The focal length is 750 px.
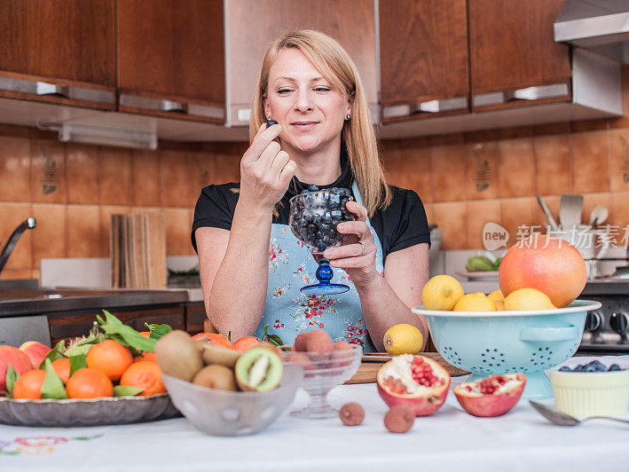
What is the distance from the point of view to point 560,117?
3.08 m

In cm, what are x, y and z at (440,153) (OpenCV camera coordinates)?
(58, -38, 344)

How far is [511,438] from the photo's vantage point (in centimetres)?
75

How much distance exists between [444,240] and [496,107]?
727mm

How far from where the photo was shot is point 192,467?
0.67 metres

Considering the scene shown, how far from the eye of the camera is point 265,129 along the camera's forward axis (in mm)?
1323

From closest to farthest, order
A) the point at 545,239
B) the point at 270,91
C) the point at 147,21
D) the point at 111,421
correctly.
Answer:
1. the point at 111,421
2. the point at 545,239
3. the point at 270,91
4. the point at 147,21

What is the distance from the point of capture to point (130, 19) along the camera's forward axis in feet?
9.68

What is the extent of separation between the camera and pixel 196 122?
10.3 ft

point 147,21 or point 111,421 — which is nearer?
point 111,421

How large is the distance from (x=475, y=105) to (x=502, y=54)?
219mm

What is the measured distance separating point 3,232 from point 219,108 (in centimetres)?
99

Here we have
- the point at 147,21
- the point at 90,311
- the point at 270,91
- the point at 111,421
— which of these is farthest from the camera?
the point at 147,21

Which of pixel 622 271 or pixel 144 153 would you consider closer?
pixel 622 271

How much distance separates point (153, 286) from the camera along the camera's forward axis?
3130mm

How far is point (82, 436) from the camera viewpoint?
806mm

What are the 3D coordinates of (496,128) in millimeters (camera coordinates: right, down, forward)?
(802, -475, 3312)

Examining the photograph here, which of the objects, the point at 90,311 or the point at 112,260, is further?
the point at 112,260

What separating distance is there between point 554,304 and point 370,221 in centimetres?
80

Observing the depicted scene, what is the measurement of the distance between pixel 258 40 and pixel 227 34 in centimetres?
14

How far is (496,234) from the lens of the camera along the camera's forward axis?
2.14m

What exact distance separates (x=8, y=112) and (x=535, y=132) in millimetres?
2123

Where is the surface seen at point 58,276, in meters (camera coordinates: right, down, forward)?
(-1.05, 0.17, 3.10)
